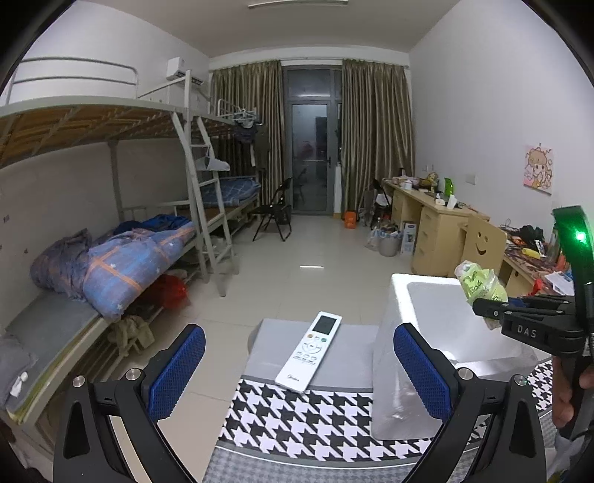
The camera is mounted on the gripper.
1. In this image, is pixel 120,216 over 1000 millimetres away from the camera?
Yes.
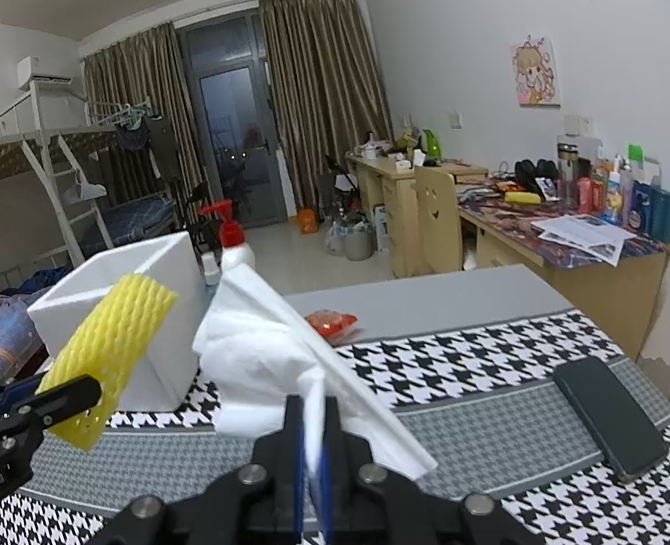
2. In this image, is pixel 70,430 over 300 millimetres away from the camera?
No.
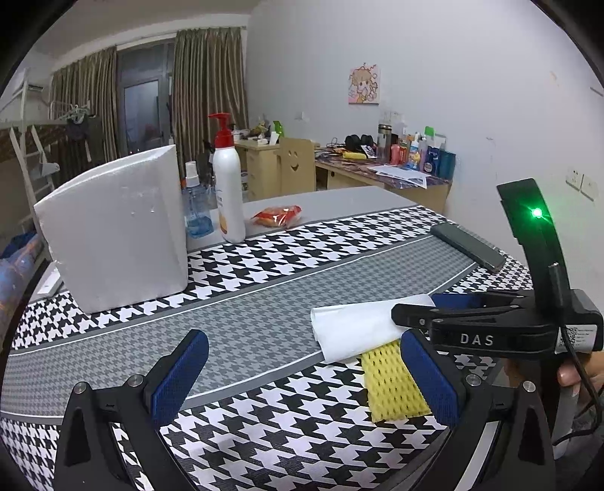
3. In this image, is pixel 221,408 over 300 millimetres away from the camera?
No.
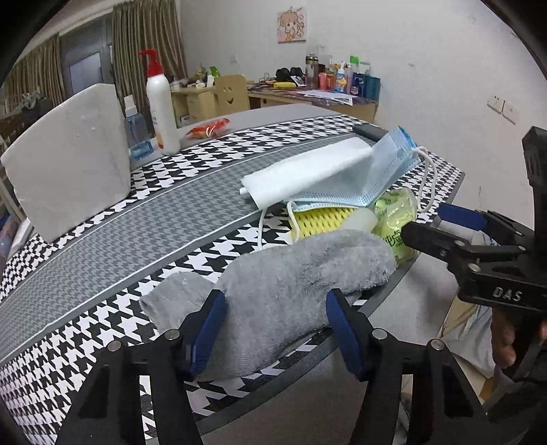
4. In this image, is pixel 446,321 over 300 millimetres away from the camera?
No.
